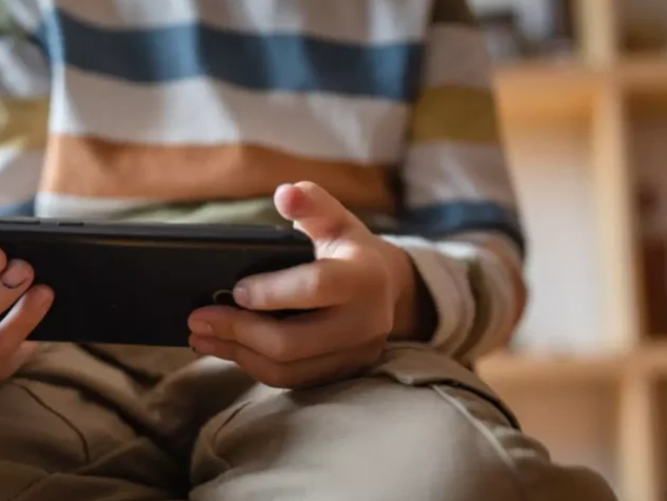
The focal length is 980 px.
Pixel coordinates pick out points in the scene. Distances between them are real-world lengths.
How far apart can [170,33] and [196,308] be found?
336mm

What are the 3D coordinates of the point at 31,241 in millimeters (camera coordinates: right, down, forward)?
(-149, -5, 495)

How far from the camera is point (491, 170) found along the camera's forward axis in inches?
30.2

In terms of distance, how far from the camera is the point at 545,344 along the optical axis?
1.49m

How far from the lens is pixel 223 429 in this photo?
1.78 feet

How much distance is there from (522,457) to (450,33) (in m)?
0.46

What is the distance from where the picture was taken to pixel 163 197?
28.6 inches

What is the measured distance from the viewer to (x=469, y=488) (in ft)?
1.32

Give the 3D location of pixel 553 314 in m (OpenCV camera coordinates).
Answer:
(0.35, 0.10, 1.53)

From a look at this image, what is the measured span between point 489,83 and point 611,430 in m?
0.88

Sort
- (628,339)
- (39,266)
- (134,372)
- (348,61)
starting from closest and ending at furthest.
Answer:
(39,266) → (134,372) → (348,61) → (628,339)

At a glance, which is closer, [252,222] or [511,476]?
[511,476]

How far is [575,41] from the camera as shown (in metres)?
1.49

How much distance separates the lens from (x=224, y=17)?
0.78m

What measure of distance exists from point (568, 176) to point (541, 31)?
23 centimetres

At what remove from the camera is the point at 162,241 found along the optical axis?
48cm

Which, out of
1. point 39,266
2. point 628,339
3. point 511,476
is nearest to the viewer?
point 511,476

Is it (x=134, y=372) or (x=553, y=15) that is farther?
(x=553, y=15)

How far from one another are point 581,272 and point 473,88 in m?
0.81

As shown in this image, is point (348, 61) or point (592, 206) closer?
point (348, 61)

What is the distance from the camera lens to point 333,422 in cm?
47

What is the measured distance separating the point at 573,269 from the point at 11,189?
1002 mm

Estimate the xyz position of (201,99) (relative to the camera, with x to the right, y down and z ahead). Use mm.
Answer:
(-100, -115, 754)
